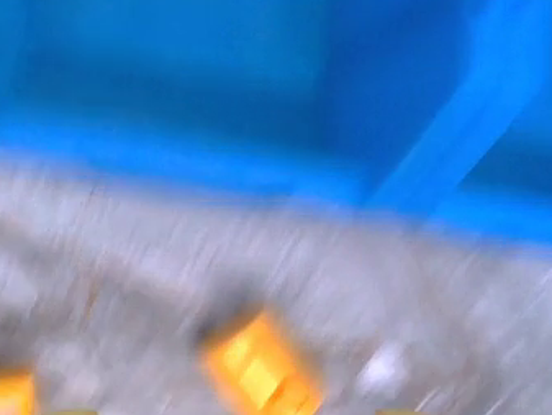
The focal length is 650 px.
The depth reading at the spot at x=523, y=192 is 318 mm.
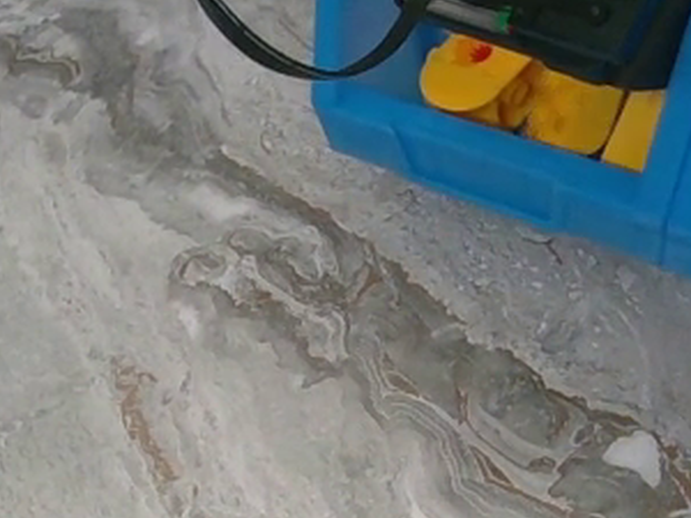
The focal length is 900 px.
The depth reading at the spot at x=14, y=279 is 450 mm.
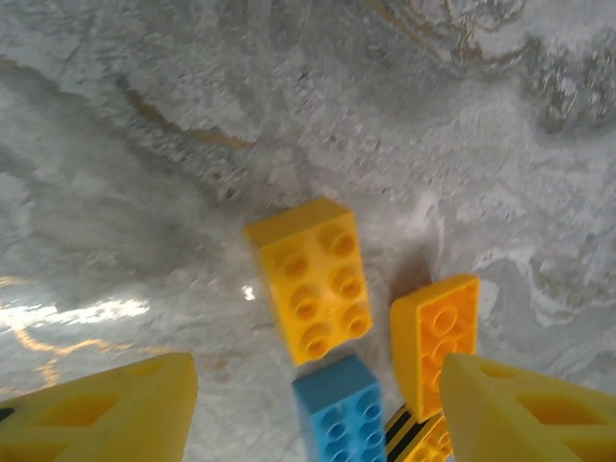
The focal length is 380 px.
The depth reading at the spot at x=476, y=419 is 74 mm.
